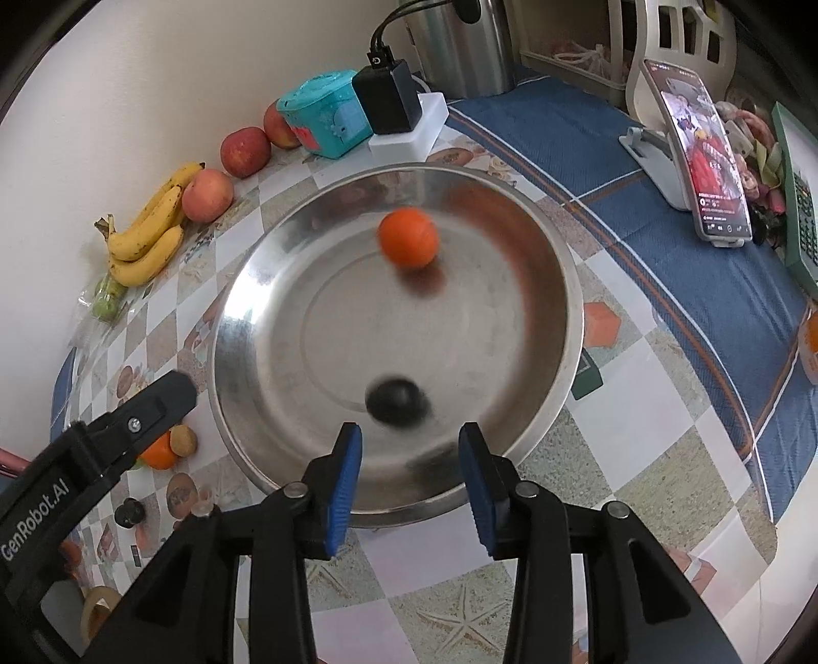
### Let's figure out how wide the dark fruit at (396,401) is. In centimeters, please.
3.5 centimeters or so.

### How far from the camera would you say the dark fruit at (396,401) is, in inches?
Approximately 6.9 inches.

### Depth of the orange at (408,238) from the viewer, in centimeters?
17.5 centimeters.

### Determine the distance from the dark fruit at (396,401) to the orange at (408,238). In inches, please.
That's roughly 3.7 inches.

